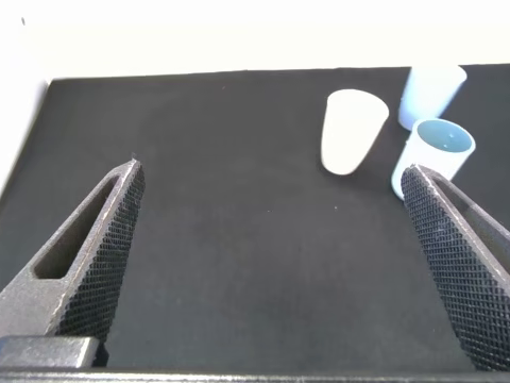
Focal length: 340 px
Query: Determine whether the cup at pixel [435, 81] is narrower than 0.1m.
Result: Yes.
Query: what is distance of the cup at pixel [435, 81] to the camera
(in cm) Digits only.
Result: 50.5
